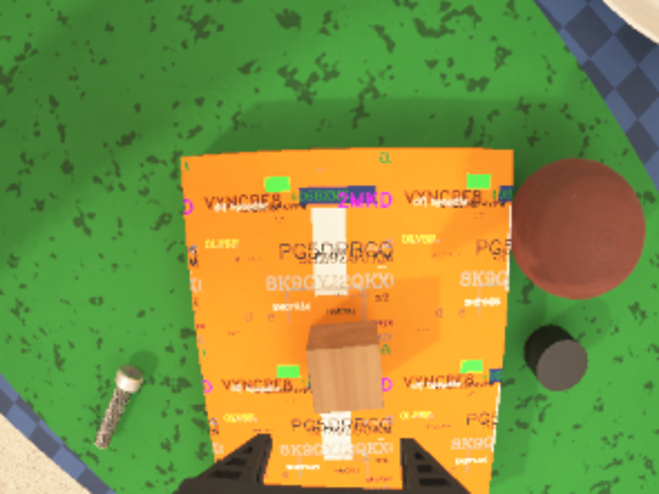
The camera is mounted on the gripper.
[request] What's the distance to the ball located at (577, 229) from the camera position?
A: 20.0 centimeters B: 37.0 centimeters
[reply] A
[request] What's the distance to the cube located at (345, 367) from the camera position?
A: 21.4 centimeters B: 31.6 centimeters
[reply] A
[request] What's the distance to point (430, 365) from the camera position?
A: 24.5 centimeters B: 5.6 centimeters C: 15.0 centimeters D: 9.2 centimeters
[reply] A
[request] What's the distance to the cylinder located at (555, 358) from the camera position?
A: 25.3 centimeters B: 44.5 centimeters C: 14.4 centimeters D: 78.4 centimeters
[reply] A
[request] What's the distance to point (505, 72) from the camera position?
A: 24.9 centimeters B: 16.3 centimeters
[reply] A
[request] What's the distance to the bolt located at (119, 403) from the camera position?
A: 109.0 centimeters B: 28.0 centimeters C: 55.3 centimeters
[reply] B
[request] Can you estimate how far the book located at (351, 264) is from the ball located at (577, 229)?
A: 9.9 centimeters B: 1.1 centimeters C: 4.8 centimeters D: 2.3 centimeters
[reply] A
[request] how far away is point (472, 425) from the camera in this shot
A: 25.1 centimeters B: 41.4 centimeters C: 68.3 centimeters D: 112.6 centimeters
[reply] A
